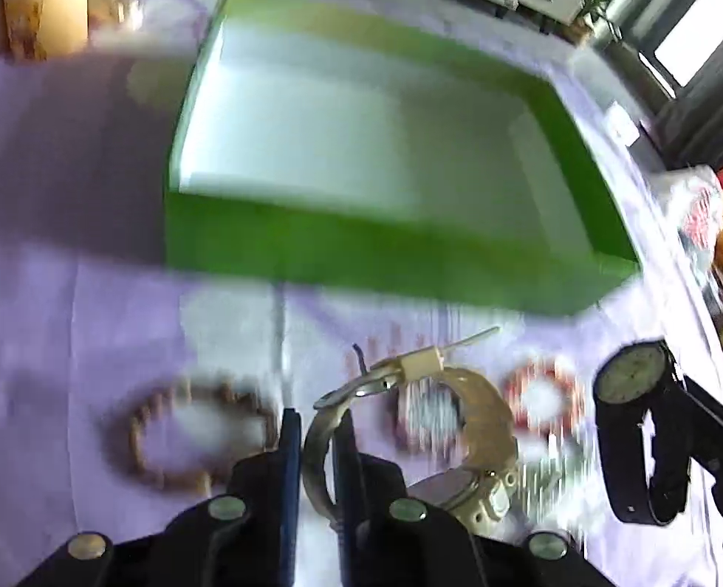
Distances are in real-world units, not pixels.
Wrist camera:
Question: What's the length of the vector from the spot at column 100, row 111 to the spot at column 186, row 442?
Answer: around 22.5 centimetres

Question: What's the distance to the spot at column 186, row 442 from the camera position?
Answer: around 18.2 centimetres

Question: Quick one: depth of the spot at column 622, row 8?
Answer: around 201.9 centimetres

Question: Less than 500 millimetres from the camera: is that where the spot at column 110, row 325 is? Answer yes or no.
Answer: yes

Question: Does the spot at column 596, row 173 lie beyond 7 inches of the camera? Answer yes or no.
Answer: yes

